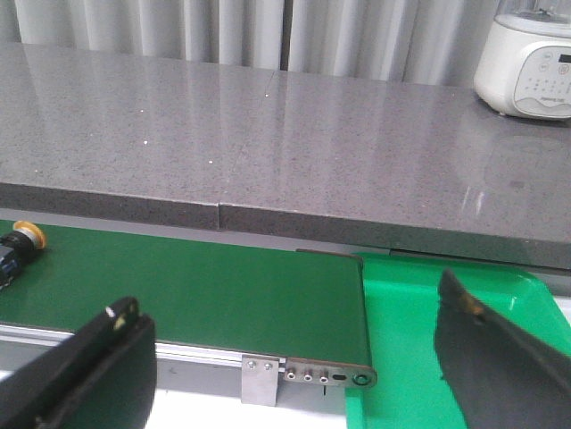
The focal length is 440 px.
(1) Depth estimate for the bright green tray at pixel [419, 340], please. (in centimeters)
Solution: 50.9
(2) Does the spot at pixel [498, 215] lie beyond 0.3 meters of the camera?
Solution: Yes
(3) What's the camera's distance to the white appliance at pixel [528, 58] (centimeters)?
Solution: 82.0
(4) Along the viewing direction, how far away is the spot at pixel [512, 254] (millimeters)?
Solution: 546
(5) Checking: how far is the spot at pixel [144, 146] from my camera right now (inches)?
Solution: 26.4
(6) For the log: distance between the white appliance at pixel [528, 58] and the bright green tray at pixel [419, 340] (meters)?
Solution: 0.605
